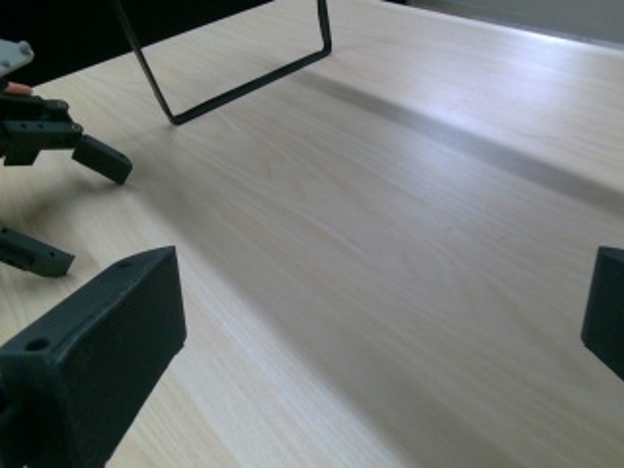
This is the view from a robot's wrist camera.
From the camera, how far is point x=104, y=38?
around 0.697 meters
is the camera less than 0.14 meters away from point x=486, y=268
nope
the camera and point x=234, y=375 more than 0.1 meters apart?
yep
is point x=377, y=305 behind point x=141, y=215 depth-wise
nope
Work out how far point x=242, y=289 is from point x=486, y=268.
around 0.135 meters
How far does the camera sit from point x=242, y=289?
around 0.240 meters
